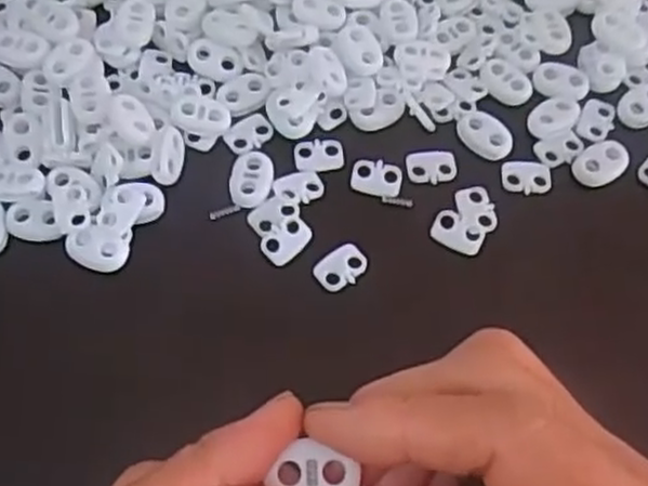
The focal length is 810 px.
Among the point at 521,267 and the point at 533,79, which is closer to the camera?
the point at 521,267

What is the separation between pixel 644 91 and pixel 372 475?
20.9 cm

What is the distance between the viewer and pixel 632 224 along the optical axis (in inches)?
12.02

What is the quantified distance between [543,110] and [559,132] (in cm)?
1.1

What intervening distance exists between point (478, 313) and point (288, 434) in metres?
0.119

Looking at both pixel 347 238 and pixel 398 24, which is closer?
pixel 347 238

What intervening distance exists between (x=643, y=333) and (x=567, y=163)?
0.231 feet

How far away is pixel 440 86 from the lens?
32.3cm

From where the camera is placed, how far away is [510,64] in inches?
12.89

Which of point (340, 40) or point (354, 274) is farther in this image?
point (340, 40)

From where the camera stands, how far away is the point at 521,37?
332mm

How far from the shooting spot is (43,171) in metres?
0.296

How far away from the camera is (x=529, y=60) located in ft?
1.082

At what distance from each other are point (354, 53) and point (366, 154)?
0.137 feet

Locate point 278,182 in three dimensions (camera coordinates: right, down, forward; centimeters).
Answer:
(-1.7, -2.3, 30.2)

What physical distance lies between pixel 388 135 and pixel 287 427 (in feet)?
0.511

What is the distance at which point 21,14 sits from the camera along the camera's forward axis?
323 millimetres

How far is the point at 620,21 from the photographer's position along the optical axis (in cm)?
32.5

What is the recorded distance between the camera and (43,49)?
1.022ft

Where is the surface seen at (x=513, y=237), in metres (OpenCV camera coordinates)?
(0.069, -0.002, 0.300)

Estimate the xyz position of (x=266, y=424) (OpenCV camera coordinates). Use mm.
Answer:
(-13, 42, 187)
